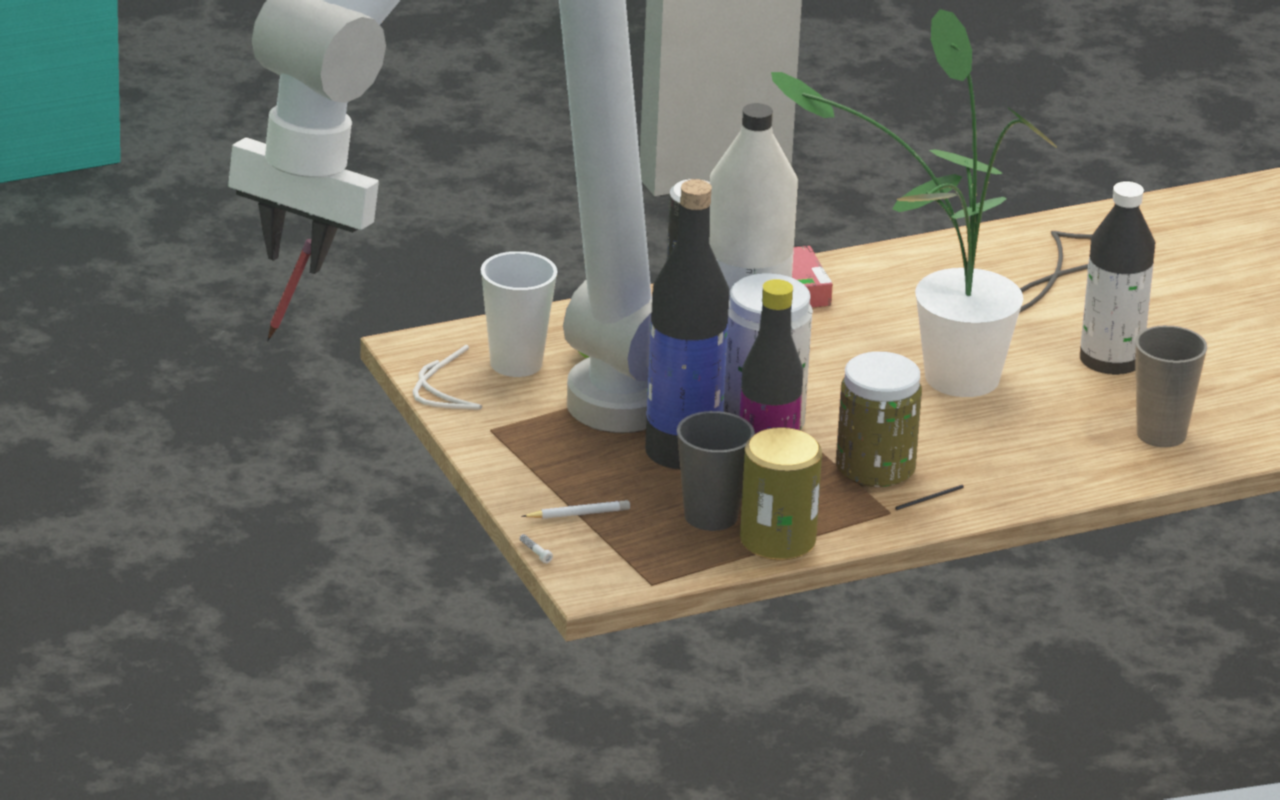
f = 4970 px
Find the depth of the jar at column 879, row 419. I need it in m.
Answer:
Close to 4.88 meters.
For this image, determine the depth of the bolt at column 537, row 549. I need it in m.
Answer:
About 4.80 meters from the camera.
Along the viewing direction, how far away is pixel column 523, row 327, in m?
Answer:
Close to 5.05 meters.
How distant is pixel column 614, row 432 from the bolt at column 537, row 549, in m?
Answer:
I get 0.24 meters.
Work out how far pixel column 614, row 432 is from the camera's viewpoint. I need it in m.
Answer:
It's about 4.99 meters away.
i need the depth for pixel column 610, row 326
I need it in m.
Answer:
Roughly 4.95 meters from the viewpoint.
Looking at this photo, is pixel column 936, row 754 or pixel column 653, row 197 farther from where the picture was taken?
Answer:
Pixel column 653, row 197, by depth.
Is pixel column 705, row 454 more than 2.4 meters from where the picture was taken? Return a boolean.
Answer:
True
